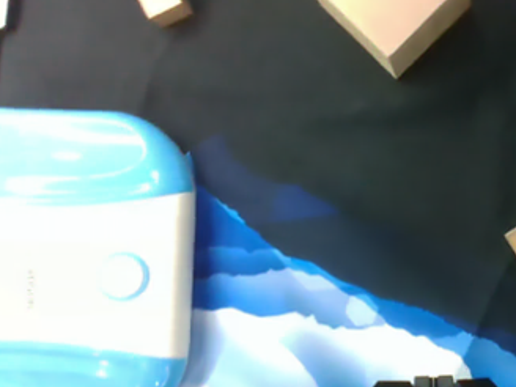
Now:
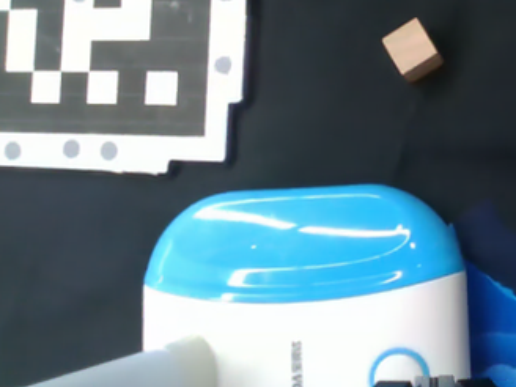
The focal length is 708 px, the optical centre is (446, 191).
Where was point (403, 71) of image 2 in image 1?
[150, 16]
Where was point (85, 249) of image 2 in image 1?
out of view
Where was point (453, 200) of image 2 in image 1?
[193, 133]
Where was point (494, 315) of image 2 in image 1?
[218, 232]
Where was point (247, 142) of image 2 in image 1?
[8, 65]
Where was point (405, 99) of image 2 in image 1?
[154, 41]
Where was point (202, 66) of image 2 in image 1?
out of view
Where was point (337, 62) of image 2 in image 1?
[96, 1]
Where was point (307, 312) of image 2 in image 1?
[45, 217]
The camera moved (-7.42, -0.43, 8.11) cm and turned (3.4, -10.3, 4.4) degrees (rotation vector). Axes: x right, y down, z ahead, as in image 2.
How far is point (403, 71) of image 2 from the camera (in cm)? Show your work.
In image 1: (150, 16)
Lens distortion: small
Without the rotation = (150, 16) rotated by (-3.4, 10.3, -4.4) degrees = (283, 85)
Parallax in x = 283 − 403 = -120 px
Pixels from centre = 283 − 446 = -163 px
Depth = (focal length × move right − pixels from centre × move ahead) ÷ parallax = (708 × (-7.42) − (-163) × 8.11) ÷ (-120) = (-5253.36 − (-1321.93)) ÷ (-120) = -3931.43 ÷ (-120) = 32.8 cm
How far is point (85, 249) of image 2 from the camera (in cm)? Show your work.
In image 1: out of view, so can't triangulate
Estimated depth ≈ 37.7 cm
